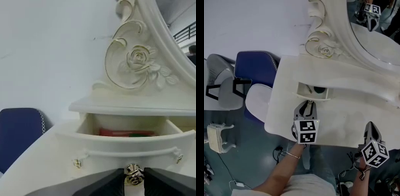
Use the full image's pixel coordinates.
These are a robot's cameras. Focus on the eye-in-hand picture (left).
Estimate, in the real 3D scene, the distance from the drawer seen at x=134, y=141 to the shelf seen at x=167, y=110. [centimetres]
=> Approx. 9 centimetres
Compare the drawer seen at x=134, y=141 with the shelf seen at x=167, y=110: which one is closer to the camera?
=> The drawer
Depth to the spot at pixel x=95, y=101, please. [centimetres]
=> Approx. 18 centimetres
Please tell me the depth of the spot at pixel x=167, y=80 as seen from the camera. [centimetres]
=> Approx. 23 centimetres
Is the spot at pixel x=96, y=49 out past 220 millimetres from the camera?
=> Yep
